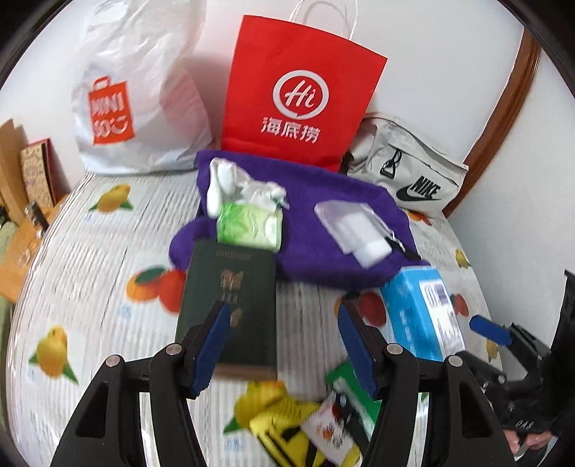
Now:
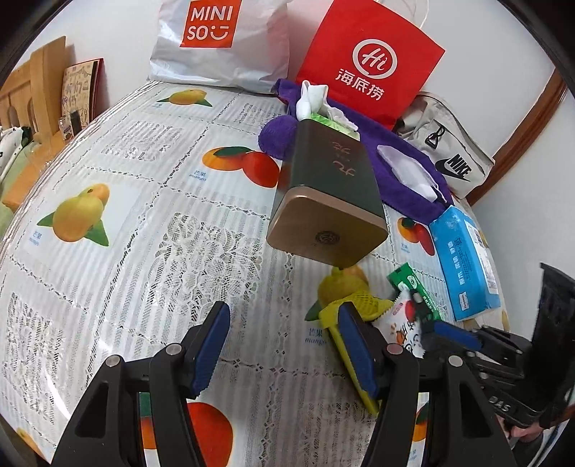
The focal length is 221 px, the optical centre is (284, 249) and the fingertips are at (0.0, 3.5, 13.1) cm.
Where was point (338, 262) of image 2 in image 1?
[254, 377]
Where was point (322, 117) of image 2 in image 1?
[236, 203]
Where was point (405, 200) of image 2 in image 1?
[342, 280]
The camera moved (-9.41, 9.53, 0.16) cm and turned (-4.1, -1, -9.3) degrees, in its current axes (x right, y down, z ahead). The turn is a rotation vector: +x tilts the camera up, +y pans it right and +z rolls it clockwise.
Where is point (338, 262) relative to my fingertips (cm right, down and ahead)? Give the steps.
Match in image 1: (254, 377)
Lens distortion: too large to triangulate
Estimated depth ≈ 18.7 cm
Right of the camera = (x − centre x) × depth / focal length = (338 − 284) × 18.7 / 221 = 4.6 cm
Down from the camera = (y − centre y) × depth / focal length = (262 − 249) × 18.7 / 221 = 1.1 cm
From the fingertips = (right, down, depth) − fingertips = (4.6, 1.1, 18.7) − (0.0, 3.5, 13.1) = (4.6, -2.4, 5.6) cm
Would the fingertips close on that exact spot? no
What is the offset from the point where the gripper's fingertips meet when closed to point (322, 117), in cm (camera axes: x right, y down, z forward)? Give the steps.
Match in image 1: (236, 203)
Lens distortion: too large to triangulate
Estimated depth ≈ 25.0 cm
Right of the camera ≈ 5.1 cm
Down from the camera ≈ -17.4 cm
From the fingertips = (right, down, depth) − fingertips = (5.1, -17.4, 25.0) − (0.0, 3.5, 13.1) = (5.1, -20.9, 11.9) cm
Would the fingertips close on that exact spot? no
